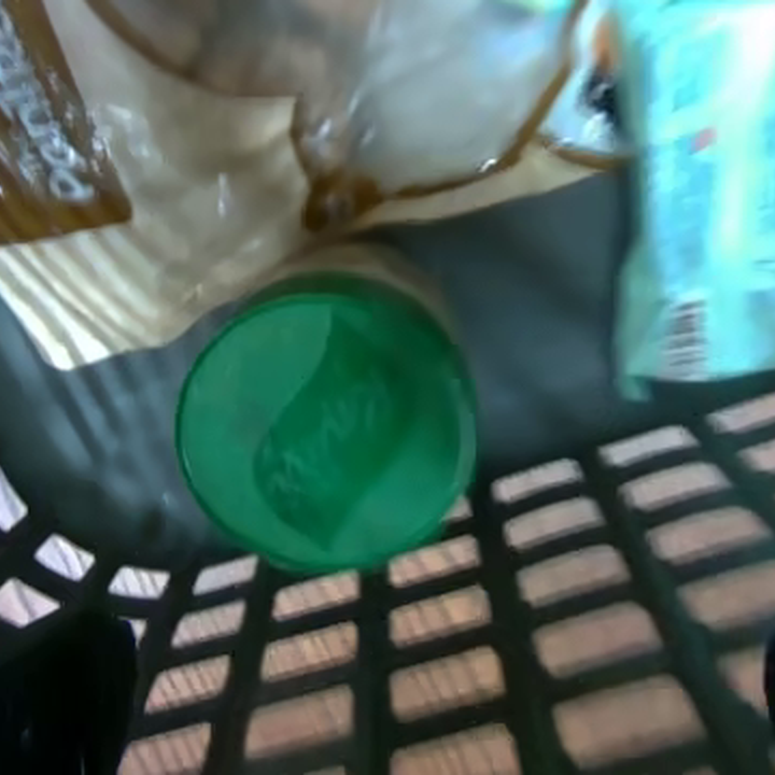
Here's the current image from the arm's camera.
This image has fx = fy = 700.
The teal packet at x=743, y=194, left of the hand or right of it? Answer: Right, no doubt.
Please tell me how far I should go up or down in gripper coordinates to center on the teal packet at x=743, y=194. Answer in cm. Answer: You'd move 3.6 centimeters up.
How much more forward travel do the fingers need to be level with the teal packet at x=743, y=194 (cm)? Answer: I'd say 12.8 centimeters.
